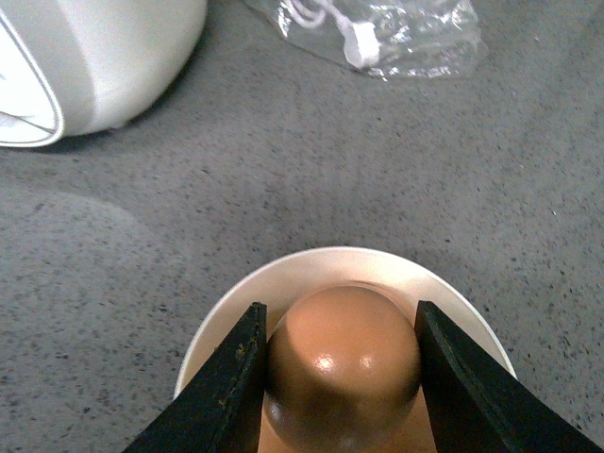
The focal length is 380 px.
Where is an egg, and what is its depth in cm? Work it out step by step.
Location: (343, 375)
Edges: (267, 368), (419, 368)
Apparent size = 419 - 267 = 152 px
Real size ≈ 3.6 cm
Distance from the camera = focal length * real size / apparent size = 380 * 3.6 / 152 = 9.0 cm
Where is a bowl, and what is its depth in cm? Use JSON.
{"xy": [293, 276], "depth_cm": 15.5}
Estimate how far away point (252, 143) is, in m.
0.259
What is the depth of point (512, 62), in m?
0.303
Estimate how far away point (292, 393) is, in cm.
8.7
